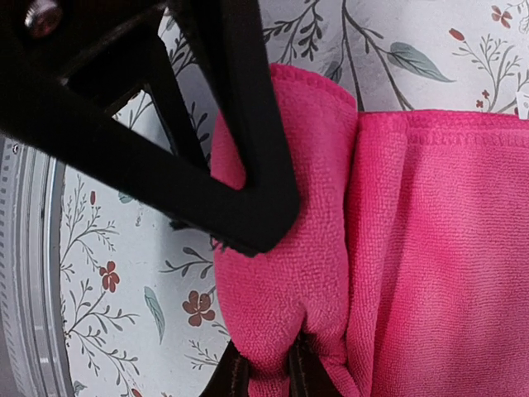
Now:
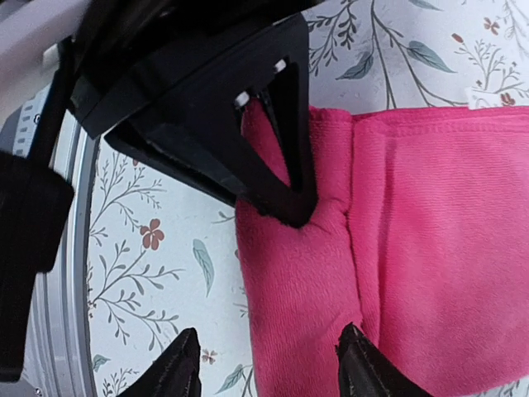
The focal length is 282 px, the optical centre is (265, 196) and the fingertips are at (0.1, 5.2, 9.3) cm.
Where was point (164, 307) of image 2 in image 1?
[125, 348]
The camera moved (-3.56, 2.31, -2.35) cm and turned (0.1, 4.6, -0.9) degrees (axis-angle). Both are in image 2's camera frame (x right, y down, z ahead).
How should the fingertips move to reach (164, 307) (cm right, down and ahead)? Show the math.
In image 1: (125, 348)
Lens distortion: too large to triangulate
Depth by eye ≈ 15.5 cm
Right of the camera ≈ -6.1 cm
Down from the camera ≈ 6.7 cm
Offset = (right, down, depth) - fingertips = (-6.1, 6.7, 15.5) - (0.1, 5.2, 9.3) = (-6.2, 1.5, 6.2) cm
Would closing now pinch that exact spot? no
